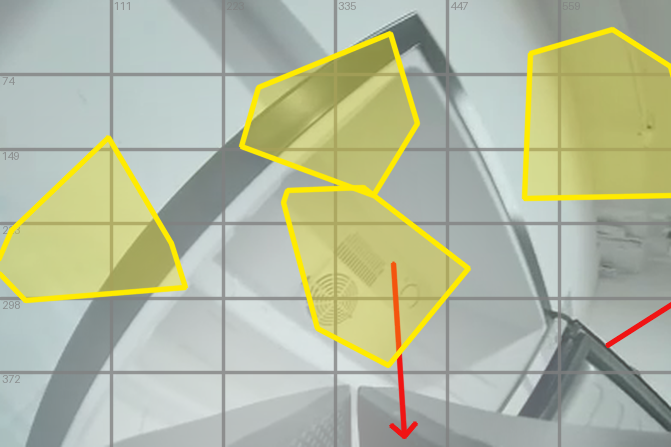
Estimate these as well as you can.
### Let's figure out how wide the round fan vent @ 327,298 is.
About 7.6 cm.

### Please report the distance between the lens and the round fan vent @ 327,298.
About 35.9 cm.

